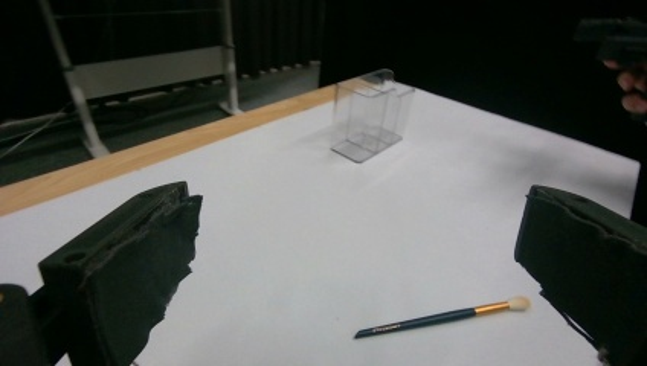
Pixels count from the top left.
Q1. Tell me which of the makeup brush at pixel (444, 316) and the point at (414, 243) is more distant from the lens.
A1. Checking the makeup brush at pixel (444, 316) against the point at (414, 243), the farther from the camera turns out to be the point at (414, 243).

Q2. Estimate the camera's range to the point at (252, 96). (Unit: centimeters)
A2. In this image, the depth of the point at (252, 96) is roughly 228.7cm.

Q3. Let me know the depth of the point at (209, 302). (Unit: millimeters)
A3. The estimated depth of the point at (209, 302) from the camera is 281mm.

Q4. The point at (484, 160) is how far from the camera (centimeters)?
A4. The camera sees the point at (484, 160) at a depth of 52.1cm.

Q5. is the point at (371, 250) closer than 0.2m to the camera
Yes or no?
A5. No

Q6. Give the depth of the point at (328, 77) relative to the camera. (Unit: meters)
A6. The point at (328, 77) is at a depth of 1.706m.

